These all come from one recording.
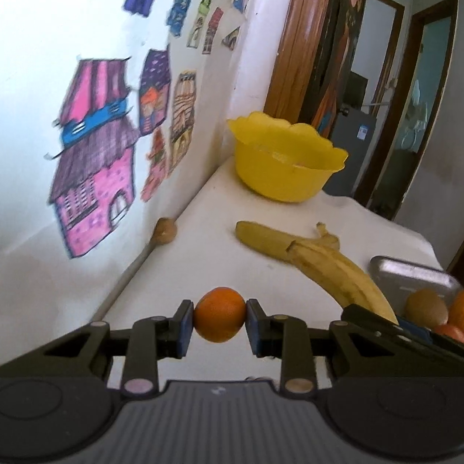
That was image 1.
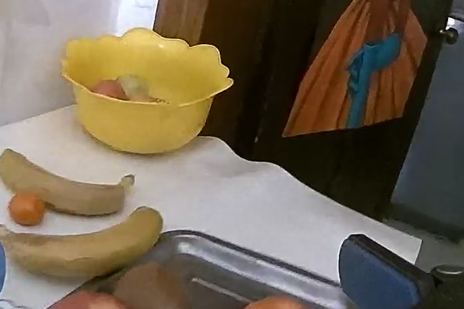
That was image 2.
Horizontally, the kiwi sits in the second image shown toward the left.
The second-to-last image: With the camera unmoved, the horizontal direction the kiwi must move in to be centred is left.
